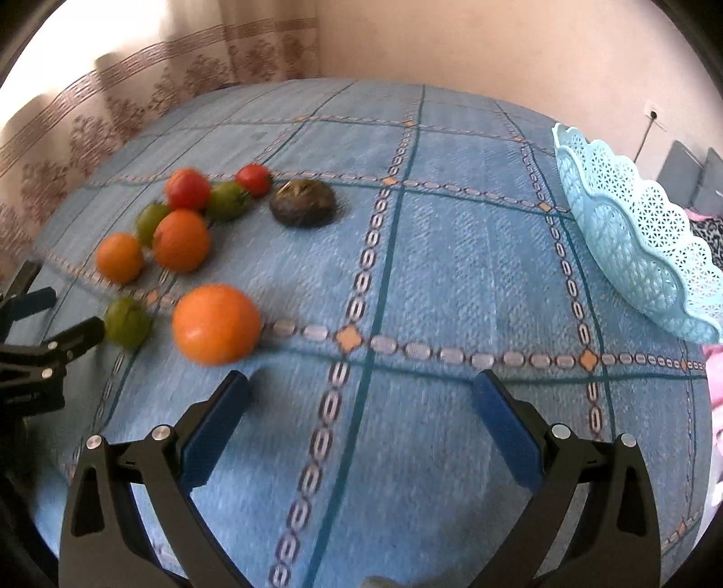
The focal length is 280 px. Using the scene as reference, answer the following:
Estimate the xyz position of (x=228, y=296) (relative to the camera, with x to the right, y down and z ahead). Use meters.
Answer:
(-0.054, -0.001, 0.108)

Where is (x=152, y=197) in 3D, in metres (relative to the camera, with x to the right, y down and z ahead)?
(-0.194, -0.094, 0.198)

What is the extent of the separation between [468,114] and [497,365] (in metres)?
0.34

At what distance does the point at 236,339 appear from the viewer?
0.10 m

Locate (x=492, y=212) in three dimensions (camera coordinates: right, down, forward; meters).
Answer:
(0.094, -0.060, 0.173)

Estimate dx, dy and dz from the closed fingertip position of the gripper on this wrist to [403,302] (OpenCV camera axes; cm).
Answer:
(2.1, -3.4, 0.7)

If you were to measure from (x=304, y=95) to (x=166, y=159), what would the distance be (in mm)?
228

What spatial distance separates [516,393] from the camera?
0.10 metres

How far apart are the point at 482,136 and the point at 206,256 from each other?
11.45 inches

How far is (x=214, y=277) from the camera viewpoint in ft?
0.48

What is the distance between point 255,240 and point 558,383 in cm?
18.7

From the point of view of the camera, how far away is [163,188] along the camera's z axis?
0.671 ft

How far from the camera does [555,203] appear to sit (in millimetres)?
179

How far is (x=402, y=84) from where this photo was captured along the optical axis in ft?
1.32

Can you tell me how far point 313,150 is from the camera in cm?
22.8

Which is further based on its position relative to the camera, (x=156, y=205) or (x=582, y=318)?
(x=156, y=205)

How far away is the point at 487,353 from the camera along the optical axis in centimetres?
11.8

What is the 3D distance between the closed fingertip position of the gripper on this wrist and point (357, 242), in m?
0.07

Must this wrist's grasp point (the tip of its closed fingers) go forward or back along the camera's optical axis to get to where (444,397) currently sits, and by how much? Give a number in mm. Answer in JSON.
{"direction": "back", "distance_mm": 20}

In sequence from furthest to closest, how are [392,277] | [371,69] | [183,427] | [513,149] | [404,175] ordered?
[371,69], [513,149], [404,175], [392,277], [183,427]

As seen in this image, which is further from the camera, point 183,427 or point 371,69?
point 371,69

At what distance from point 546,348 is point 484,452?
6.2cm

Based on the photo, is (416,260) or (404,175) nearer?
(416,260)

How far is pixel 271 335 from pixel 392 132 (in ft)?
0.77

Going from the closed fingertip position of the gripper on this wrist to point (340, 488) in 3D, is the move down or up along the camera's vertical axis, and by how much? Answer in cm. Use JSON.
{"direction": "down", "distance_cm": 3.7}

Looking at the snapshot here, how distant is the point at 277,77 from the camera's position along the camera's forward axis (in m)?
0.64

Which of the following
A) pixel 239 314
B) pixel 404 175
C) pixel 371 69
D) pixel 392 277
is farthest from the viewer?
pixel 371 69
